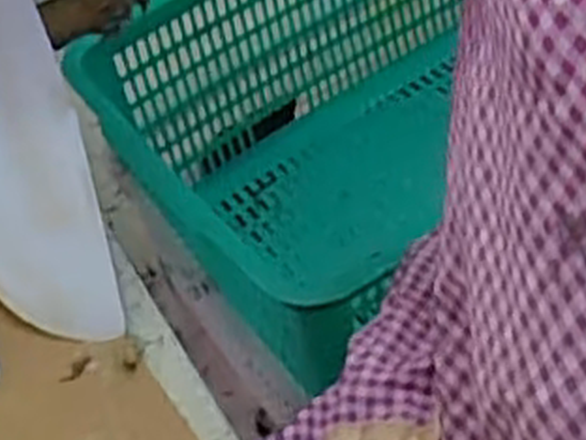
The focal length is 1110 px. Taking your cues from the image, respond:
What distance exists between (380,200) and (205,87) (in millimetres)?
213

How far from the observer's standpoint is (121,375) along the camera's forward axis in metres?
0.50

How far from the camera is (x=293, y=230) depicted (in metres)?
1.14

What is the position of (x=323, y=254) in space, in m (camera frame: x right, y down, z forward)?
(0.030, 0.034, 1.130)

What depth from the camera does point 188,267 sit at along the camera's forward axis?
3.330 feet

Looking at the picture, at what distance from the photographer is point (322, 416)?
1.921 ft

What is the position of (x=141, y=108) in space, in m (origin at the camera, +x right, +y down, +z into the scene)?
(-0.152, -0.112, 1.101)

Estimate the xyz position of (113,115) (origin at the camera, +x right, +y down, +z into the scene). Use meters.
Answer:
(-0.143, -0.083, 0.873)

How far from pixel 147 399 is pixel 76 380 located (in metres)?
0.03

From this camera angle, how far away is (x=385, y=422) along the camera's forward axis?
1.843 feet

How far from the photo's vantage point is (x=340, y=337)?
33.82 inches

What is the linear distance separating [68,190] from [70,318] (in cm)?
6.2

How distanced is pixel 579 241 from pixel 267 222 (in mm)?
840

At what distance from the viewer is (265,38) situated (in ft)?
3.80

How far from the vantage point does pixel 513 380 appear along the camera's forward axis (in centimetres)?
36.8

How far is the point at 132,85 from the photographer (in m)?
1.08

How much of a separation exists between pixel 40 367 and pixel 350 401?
162 millimetres
